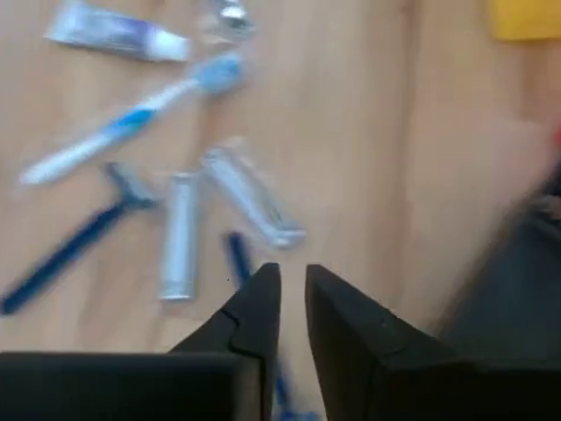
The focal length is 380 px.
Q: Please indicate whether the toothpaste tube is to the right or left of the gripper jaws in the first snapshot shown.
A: left
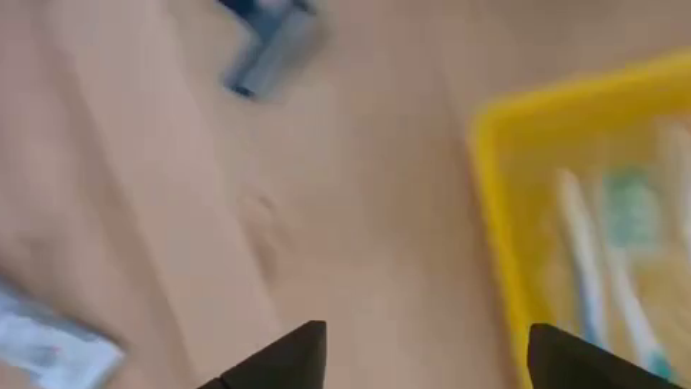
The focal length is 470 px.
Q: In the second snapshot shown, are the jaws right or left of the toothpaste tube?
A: right
